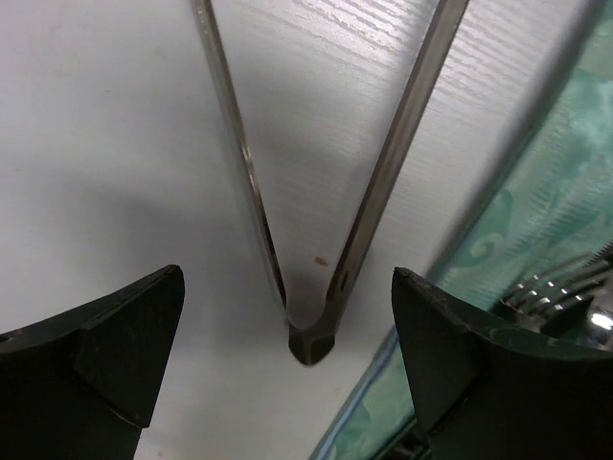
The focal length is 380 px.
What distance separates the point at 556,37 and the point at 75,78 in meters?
0.172

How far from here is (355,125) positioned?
0.467 feet

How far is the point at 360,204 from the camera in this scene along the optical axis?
6.11 inches

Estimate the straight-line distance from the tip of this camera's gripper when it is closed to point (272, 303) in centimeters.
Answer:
3.2

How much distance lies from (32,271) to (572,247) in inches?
9.46

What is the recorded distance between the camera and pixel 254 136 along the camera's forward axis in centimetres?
14.5

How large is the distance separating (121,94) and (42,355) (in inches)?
4.10

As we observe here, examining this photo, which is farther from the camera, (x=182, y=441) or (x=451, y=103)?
(x=182, y=441)

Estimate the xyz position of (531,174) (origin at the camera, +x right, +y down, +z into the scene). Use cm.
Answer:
(8.8, -2.2, 14.2)

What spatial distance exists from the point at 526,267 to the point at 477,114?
70mm

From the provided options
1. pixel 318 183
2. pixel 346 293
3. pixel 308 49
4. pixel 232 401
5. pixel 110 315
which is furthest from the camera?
pixel 232 401

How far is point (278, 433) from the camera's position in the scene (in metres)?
0.213

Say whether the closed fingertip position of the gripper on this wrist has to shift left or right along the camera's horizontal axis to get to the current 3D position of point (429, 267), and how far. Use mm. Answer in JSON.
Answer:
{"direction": "right", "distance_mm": 63}

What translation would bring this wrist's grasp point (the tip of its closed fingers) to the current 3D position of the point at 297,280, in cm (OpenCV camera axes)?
(0.5, 0.4, 2.2)

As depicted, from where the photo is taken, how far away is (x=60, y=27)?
131 millimetres

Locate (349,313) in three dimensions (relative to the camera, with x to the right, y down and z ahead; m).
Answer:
(0.024, 0.038, 0.178)

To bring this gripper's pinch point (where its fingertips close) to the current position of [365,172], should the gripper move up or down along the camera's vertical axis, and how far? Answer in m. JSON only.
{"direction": "up", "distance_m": 0.041}

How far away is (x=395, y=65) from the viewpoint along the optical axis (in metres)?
0.133

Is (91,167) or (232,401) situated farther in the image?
(232,401)

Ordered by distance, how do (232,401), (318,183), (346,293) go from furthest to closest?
(232,401) → (346,293) → (318,183)

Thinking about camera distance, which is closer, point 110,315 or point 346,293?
point 110,315

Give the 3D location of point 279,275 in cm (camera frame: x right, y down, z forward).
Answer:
(-0.9, 1.9, 17.0)

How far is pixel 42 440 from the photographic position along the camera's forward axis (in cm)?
7.3

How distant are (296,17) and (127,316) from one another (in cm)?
11.0

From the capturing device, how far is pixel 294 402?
20.3 cm

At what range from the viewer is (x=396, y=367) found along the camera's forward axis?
0.614 feet
